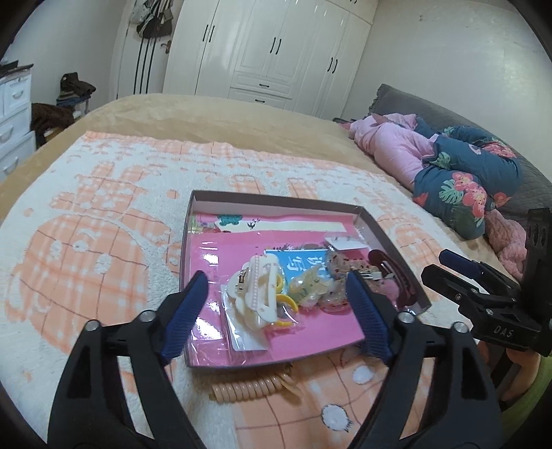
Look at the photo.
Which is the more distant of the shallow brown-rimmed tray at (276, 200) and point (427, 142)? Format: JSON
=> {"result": "point (427, 142)"}
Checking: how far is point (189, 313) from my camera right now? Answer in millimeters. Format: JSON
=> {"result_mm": 85}
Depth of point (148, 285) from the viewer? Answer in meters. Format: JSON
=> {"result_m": 0.186}
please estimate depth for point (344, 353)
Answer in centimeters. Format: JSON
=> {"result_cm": 18.7}
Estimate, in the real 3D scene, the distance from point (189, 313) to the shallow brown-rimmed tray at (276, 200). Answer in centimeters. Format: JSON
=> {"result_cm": 25.5}
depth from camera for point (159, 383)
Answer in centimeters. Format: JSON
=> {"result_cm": 3.9}
